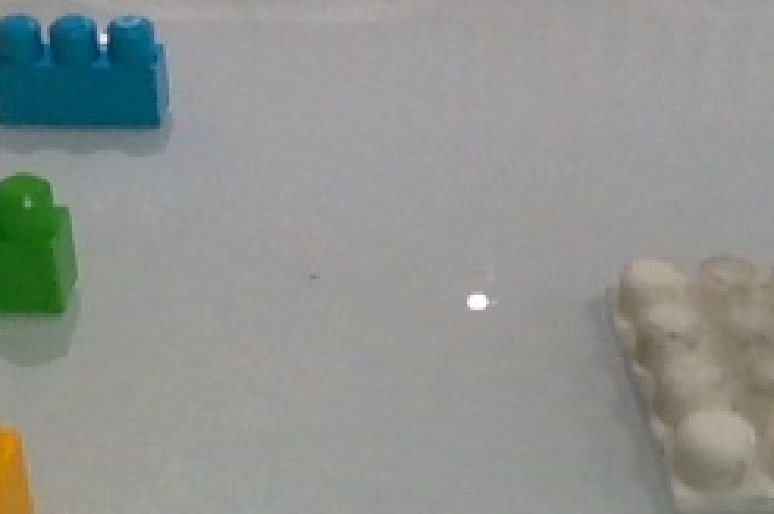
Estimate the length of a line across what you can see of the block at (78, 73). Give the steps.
Actual size ≈ 6.2 cm
Edge pixels: (78, 17), (78, 123)
Size in pixels = 123 - 17 = 106 px
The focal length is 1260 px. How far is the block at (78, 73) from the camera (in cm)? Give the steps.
Distance = focal length * actual size / size in pixels = 1260 * 6.2 / 106 = 73.7 cm
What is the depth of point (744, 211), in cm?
62.6
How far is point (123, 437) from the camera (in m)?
0.493
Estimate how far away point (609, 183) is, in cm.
65.6
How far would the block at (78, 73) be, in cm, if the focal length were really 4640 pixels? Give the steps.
Distance = focal length * actual size / size in pixels = 4640 * 6.2 / 106 = 271.4 cm
